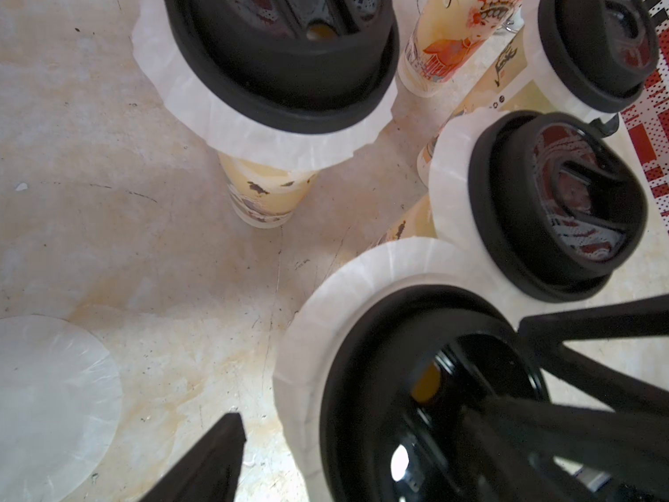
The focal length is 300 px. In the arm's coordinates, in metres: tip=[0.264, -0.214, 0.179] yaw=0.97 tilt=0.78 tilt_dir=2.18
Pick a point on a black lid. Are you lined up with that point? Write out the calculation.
Black lid: pixel (378, 363)
Going straight down, the gripper lands at: (347, 427)
Error right in the image ≈ 0.006 m
Error up in the image ≈ 0.018 m
Image right, in the arm's axes = (cos(yaw), sin(yaw)) = (cos(0.97), sin(0.97)) = (0.565, 0.825)
Image up, in the arm's axes = (-sin(yaw), cos(yaw)) = (-0.825, 0.565)
Move = error right × image right + error up × image up = 0.006 × (0.565, 0.825) + 0.018 × (-0.825, 0.565) = (-0.011, 0.015) m
Goal = tip + move = (0.264, -0.214) + (-0.011, 0.015) = (0.253, -0.199) m
Length of the move = √((-0.011)² + 0.015²) = 0.019 m
Lined up (within 0.02 m)? 0.019 < 0.02, so yes
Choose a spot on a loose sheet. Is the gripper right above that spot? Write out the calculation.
Loose sheet: pixel (10, 419)
Going straight down, the gripper lands at: (347, 427)
Error right in the image ≈ -0.172 m
Error up in the image ≈ -0.021 m, ignoring height (the point only appears above the landing spot because of the viewpoint)
Image right, in the arm's axes = (cos(yaw), sin(yaw)) = (cos(0.97), sin(0.97)) = (0.565, 0.825)
Image up, in the arm's axes = (-sin(yaw), cos(yaw)) = (-0.825, 0.565)
Move = error right × image right + error up × image up = -0.172 × (0.565, 0.825) + (-0.021) × (-0.825, 0.565) = (-0.080, -0.154) m
Goal = tip + move = (0.264, -0.214) + (-0.080, -0.154) = (0.184, -0.368) m
Length of the move = √((-0.080)² + (-0.154)²) = 0.174 m
Lined up (within 0.02 m)? 0.174 ≥ 0.02, so no
